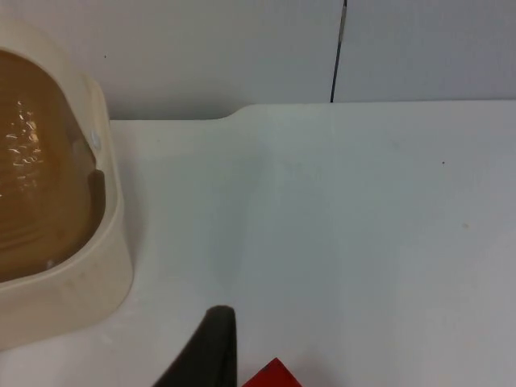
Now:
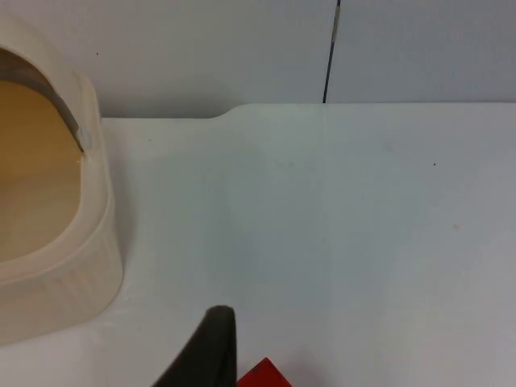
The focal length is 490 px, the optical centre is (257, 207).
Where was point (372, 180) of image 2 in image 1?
[379, 179]
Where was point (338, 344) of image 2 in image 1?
[347, 344]
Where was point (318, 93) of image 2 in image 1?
[324, 92]
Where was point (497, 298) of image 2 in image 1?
[506, 297]
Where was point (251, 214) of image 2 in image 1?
[259, 215]
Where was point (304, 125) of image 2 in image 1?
[311, 125]
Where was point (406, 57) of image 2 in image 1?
[413, 56]
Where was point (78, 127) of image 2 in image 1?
[87, 130]
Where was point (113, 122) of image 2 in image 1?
[121, 124]
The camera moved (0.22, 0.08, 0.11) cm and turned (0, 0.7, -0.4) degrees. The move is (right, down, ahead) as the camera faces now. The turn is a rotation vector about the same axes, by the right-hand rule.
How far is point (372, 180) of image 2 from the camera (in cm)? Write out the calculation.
Match in image 1: (379, 179)
Lens distortion: small
With the camera's turn undone = (379, 179) rotated by (0, -0.7, 0.4) degrees = (373, 180)
Parallax in x = 373 − 372 = 1 px, too small to triangulate
Depth ≈ 60.1 cm
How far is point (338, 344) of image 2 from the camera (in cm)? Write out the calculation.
Match in image 1: (347, 344)
Lens distortion: small
With the camera's turn undone = (347, 344) rotated by (0, -0.7, 0.4) degrees = (340, 344)
Parallax in x = 340 − 338 = 2 px, too small to triangulate
Depth ≈ 47.6 cm
